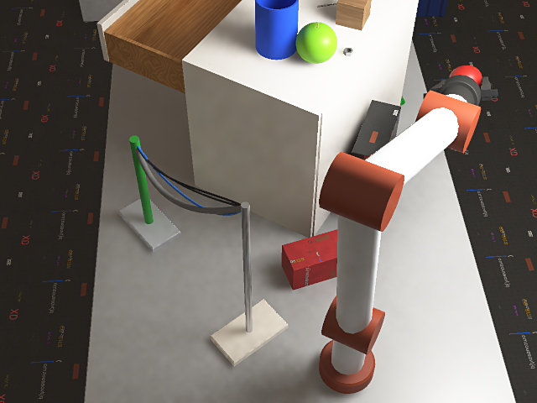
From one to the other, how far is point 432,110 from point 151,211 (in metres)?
0.659

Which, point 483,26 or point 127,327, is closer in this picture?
point 127,327

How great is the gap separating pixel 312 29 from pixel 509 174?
1462mm

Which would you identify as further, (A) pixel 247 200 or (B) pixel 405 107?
(B) pixel 405 107

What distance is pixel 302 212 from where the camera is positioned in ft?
5.273

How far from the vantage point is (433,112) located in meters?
1.212

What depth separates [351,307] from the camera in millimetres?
1221

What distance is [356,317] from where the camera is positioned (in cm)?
125.1

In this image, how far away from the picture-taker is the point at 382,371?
1.462 metres

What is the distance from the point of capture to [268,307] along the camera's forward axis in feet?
5.024

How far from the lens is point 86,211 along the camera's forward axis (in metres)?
2.567

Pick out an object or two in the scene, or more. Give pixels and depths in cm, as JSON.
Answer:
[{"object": "box", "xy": [310, 259], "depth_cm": 153.7}]

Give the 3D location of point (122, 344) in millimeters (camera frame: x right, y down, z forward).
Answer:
(-273, 268, 1497)

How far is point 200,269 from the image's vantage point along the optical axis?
1607 millimetres

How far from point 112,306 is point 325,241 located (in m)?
0.432

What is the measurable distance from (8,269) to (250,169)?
1.147 metres

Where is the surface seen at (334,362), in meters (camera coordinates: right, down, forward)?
(0.117, 0.285, 1.416)
